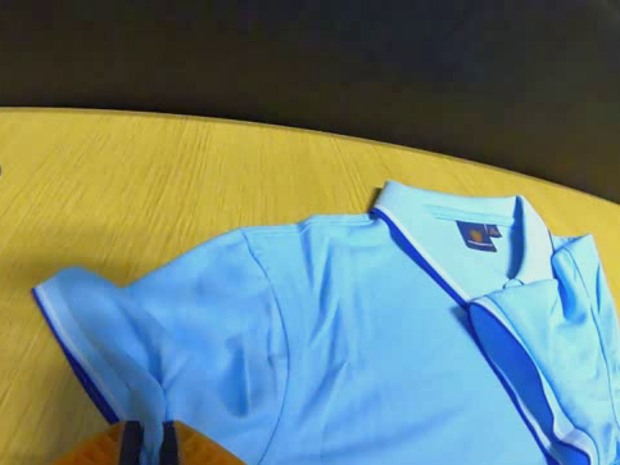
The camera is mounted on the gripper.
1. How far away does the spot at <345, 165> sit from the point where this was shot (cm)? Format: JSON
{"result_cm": 31.7}
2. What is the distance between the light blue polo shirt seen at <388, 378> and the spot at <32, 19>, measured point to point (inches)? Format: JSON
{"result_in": 13.6}
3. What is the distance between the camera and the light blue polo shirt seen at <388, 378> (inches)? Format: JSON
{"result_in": 7.4}
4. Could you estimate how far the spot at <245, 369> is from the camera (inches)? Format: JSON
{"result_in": 6.8}
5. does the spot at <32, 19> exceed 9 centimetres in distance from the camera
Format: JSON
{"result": true}
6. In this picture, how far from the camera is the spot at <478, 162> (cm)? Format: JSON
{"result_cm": 38.1}
